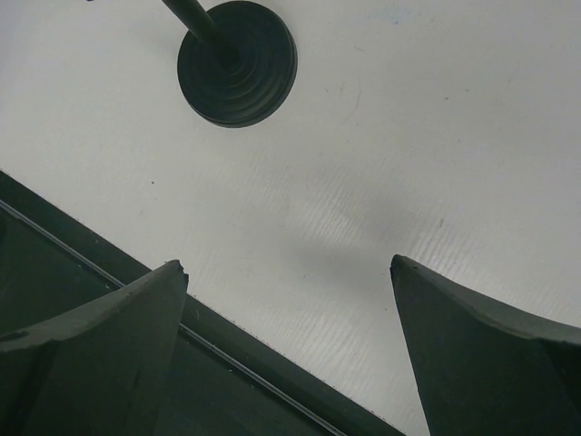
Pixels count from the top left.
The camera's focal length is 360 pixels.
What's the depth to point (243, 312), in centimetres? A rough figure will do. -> Somewhere near 32 centimetres.
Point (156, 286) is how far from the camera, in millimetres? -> About 118 millimetres.
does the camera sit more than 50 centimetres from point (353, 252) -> no
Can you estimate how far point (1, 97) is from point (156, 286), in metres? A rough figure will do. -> 0.42 metres
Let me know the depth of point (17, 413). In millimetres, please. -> Roughly 61 millimetres.
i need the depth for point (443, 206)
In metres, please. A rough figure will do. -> That's 0.28 metres.
